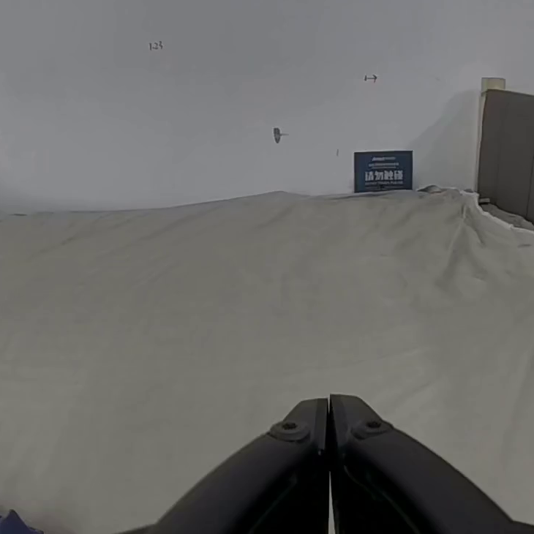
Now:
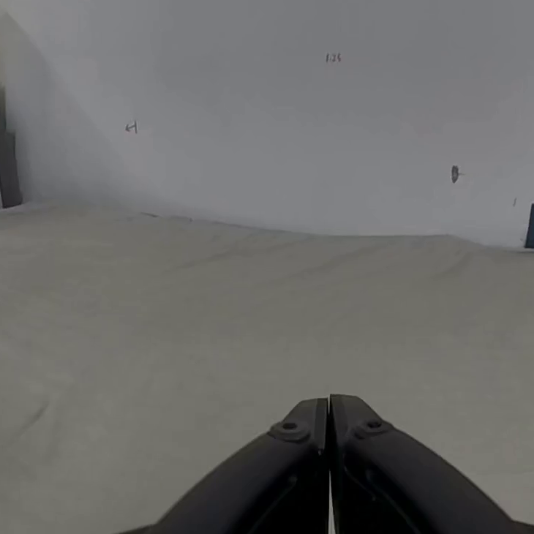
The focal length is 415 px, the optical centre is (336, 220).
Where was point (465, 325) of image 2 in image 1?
[267, 265]
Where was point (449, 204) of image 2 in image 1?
[276, 163]
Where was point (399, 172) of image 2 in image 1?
[226, 140]
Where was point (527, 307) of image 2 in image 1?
[330, 243]
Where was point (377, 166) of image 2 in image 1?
[206, 138]
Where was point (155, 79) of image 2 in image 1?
[7, 88]
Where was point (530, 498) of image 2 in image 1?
[290, 395]
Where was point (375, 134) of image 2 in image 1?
[200, 110]
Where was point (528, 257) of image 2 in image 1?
[352, 201]
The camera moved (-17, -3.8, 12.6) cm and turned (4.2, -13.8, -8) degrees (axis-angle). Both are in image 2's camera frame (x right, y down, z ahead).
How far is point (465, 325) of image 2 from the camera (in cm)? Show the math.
Match in image 1: (267, 265)
Lens distortion: too large to triangulate
Depth by eye ≈ 64.9 cm
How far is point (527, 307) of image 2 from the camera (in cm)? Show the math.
Match in image 1: (330, 243)
Lens distortion: too large to triangulate
Depth by eye ≈ 70.3 cm
